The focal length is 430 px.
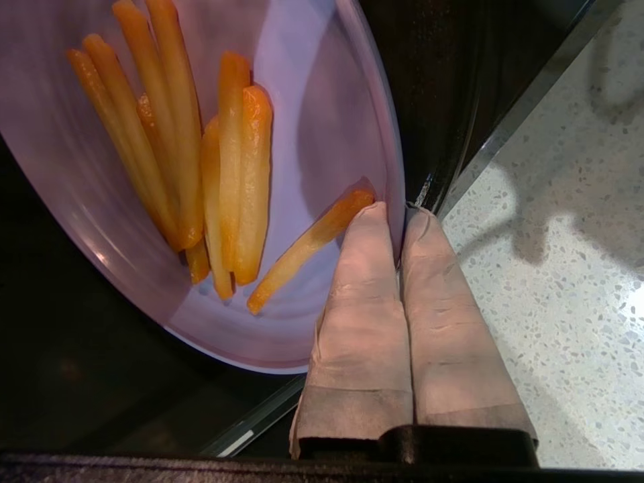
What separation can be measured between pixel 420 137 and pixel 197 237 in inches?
4.14

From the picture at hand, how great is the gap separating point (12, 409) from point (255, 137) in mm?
209

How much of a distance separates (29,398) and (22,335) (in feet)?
0.11

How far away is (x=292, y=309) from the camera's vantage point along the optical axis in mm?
182

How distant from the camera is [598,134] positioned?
0.525 ft

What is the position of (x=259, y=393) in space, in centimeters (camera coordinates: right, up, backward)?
(-3.7, -9.0, -25.9)

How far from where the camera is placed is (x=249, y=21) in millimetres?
144

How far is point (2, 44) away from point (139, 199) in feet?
0.26

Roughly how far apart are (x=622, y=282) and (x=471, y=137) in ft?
0.34

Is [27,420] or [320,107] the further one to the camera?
[27,420]

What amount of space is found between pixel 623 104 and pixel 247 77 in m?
0.14

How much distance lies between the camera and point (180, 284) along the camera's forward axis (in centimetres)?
21.7

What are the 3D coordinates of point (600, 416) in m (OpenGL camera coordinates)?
(0.139, -0.087, -0.203)

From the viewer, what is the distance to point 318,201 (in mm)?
156

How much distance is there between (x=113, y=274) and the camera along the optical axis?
0.22 meters

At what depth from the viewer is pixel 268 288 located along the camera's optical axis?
0.597ft

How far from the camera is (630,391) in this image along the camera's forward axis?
18.8 cm

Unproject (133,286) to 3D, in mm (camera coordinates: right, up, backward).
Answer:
(-91, -22, -216)

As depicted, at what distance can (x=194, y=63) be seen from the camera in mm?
166

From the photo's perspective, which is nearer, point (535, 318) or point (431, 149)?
point (431, 149)
